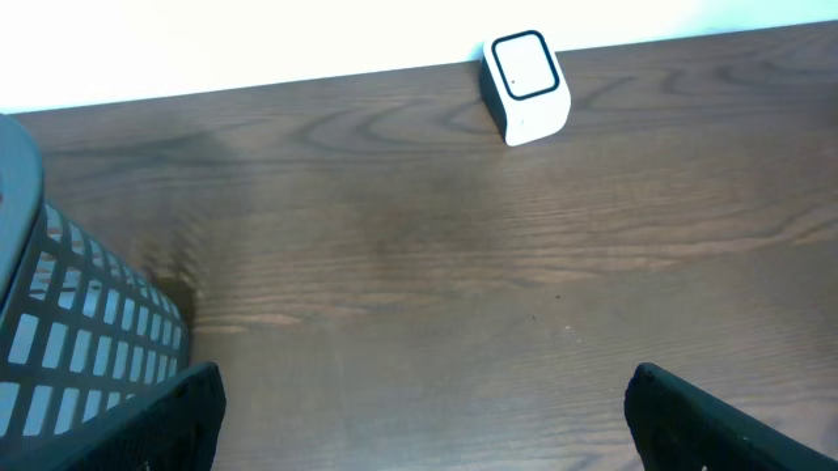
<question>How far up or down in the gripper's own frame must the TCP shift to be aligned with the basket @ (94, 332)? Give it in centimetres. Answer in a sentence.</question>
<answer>It's 11.5 cm down.</answer>
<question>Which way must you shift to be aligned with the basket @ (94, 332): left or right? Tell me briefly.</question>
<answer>Easy: left.</answer>
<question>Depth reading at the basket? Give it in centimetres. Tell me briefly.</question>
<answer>Maybe 28.8 cm.</answer>
